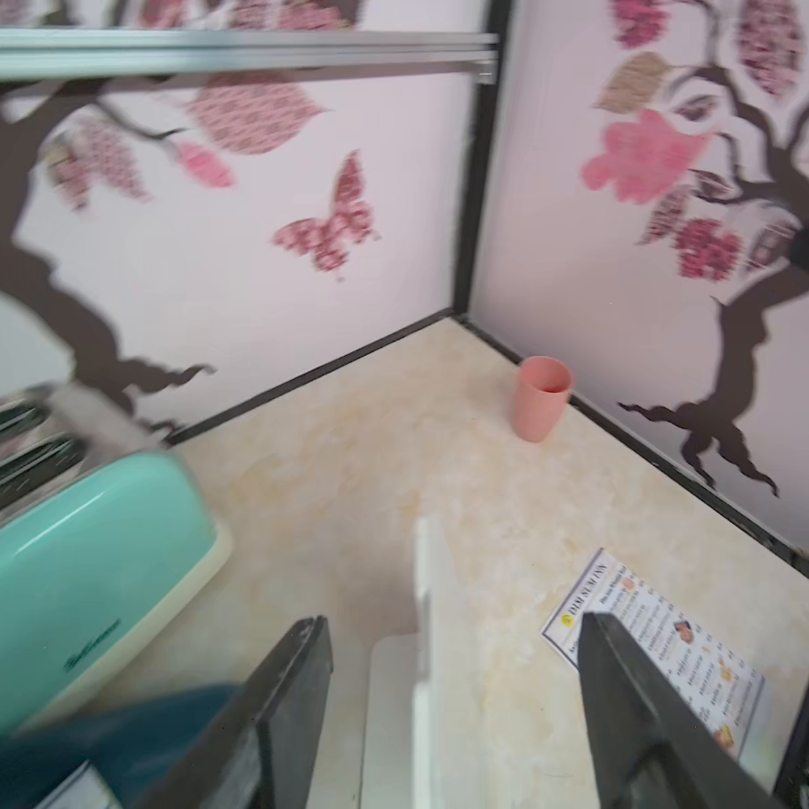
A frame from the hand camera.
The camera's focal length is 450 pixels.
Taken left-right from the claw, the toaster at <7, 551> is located 30.3 cm to the left.
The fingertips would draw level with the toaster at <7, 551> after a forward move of 16.6 cm.
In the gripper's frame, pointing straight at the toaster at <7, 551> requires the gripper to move down.
